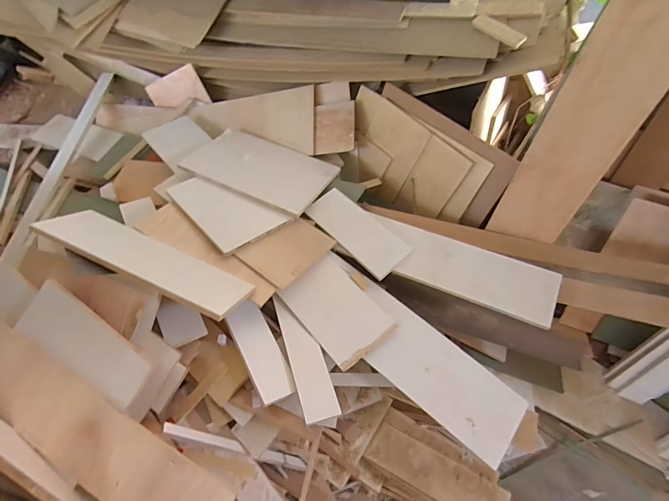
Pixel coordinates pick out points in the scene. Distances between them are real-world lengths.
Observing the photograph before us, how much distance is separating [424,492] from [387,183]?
1049 mm

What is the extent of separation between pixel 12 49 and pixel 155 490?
7.842ft

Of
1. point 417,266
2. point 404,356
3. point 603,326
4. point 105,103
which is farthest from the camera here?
point 105,103

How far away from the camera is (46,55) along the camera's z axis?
5.492 ft

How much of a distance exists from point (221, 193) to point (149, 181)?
1.018 feet

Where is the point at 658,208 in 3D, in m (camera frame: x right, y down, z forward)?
(1.006, -0.131, 1.155)

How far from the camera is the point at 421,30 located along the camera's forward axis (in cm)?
130.4

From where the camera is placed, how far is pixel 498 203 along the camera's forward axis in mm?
1237

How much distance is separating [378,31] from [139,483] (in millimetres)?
1555

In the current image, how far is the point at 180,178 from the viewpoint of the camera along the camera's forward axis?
134.9 cm

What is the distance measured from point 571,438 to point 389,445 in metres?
0.63

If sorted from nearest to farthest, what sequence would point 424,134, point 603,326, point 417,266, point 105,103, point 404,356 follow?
1. point 404,356
2. point 417,266
3. point 424,134
4. point 603,326
5. point 105,103

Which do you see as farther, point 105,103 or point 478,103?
point 105,103

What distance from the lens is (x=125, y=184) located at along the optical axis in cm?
139.0

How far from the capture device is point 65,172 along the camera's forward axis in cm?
157.1

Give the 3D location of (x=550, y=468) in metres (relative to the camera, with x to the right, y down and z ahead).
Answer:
(0.703, 0.710, 1.209)

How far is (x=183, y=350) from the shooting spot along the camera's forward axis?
102.5cm

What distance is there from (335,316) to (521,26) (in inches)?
44.41

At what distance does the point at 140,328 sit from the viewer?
0.94 meters

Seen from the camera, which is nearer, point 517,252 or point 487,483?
point 487,483

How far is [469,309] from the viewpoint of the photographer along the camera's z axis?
1197 mm

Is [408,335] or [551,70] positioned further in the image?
[551,70]

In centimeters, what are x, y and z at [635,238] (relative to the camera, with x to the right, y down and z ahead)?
(100.9, -4.1, 124.5)
